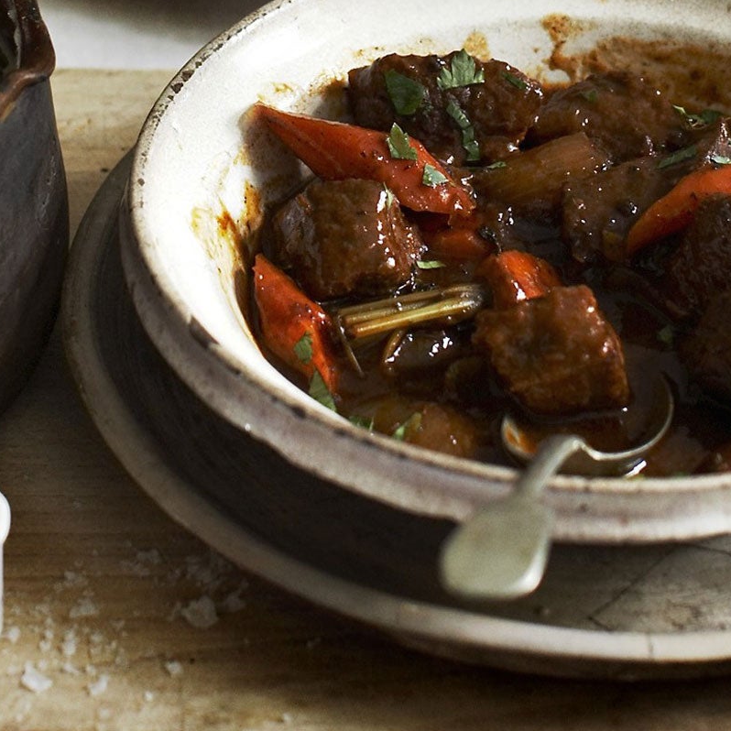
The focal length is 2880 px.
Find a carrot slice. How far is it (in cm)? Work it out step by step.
Position in the image: (371, 159)
Opposite edges: (258, 114), (474, 202)
Size in pixels = sqrt((474 - 258)^2 + (202 - 114)^2) = 233 px
Real size ≈ 6.4 cm
Distance = focal length * real size / size in pixels = 2880 * 6.4 / 233 = 79.1 cm
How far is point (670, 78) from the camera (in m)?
0.831
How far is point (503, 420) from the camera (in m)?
0.729
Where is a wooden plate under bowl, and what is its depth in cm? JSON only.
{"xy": [611, 585], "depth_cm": 69.4}
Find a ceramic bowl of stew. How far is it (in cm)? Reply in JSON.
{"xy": [701, 73], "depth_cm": 82.7}
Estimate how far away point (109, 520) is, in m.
0.745
